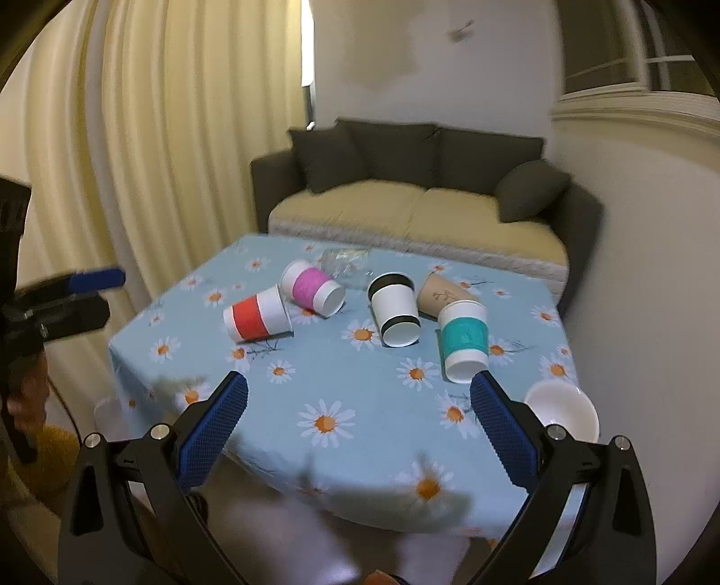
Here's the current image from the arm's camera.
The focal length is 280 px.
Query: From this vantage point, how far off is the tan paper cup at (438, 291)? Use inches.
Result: It's 16.0 inches away.
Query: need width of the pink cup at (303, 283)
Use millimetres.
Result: The pink cup at (303, 283): about 65 millimetres.
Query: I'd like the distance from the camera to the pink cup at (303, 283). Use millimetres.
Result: It's roughly 433 millimetres from the lens.
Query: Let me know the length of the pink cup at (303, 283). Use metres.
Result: Estimated 0.110 metres.
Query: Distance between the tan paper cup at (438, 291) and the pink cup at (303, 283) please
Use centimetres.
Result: ~21.0 centimetres
